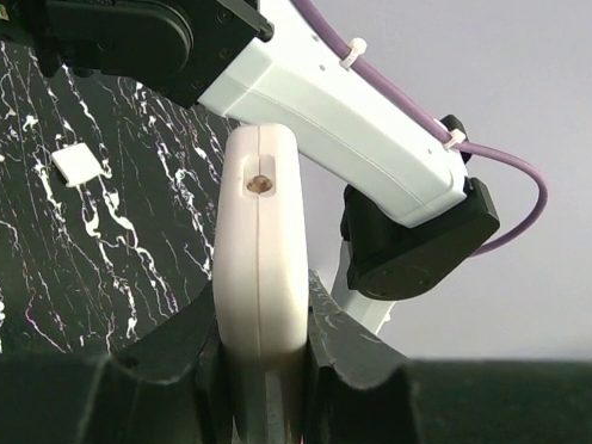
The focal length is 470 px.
* **direct distance the point at column 540, row 247–the point at column 145, row 30 (centimeters):** 80
* **farther item, the point at column 48, row 335 vs the point at column 145, row 30:** point at column 48, row 335
* **the point at column 540, row 247 camera depth (centimeters):** 81
* **the point at column 435, row 93 depth value (centimeters):** 80
* **depth of the point at column 431, row 436 (centimeters):** 3
* **depth of the point at column 408, row 202 (centimeters):** 31
* **measured distance the point at column 408, row 202 to the point at column 48, row 335 (centimeters):** 29
